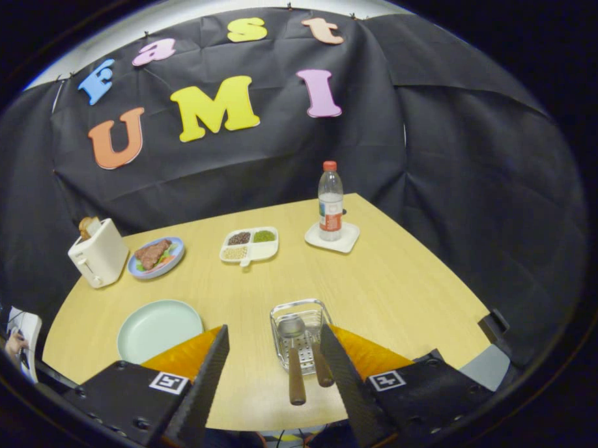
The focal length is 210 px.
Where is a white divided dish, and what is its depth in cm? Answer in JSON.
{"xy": [249, 247], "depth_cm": 56.7}
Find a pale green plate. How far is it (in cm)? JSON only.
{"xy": [159, 328], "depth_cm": 33.9}
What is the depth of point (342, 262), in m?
0.473
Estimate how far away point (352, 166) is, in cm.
88.6
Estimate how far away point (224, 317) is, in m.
0.374
